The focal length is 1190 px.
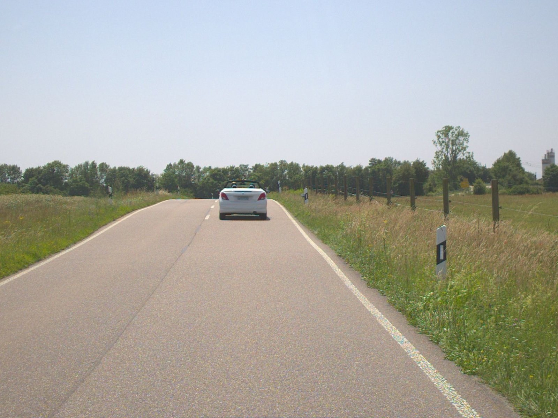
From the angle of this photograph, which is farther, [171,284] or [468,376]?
[171,284]

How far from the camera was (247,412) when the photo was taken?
791cm

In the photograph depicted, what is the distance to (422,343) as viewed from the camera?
11365 millimetres

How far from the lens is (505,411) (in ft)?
26.4

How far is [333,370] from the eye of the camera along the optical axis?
378 inches

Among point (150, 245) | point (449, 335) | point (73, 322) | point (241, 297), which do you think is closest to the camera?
point (449, 335)

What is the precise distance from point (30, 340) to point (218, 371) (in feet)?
10.2

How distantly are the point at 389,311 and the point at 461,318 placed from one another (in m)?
3.47

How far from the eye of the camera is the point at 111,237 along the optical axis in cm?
3139

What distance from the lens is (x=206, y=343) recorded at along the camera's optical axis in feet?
36.9

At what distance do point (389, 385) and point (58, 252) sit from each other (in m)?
17.7

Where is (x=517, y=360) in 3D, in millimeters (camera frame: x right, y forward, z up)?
(1773, 8909, -1117)

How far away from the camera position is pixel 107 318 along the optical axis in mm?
13549

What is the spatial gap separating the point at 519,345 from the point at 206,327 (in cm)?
394

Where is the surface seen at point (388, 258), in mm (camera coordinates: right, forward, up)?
(1815, 19810, -821)

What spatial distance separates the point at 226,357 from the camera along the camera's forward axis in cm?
1036

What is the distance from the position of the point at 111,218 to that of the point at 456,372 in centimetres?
2986

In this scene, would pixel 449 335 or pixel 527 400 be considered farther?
pixel 449 335

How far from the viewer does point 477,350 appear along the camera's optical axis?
1011 cm

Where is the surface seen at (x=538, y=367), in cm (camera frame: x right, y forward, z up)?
(189, 870, -115)

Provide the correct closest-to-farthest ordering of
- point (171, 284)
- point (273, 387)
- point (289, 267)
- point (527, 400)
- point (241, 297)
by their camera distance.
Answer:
point (527, 400), point (273, 387), point (241, 297), point (171, 284), point (289, 267)

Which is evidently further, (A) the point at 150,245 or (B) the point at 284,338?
(A) the point at 150,245

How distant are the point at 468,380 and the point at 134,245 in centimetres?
1941
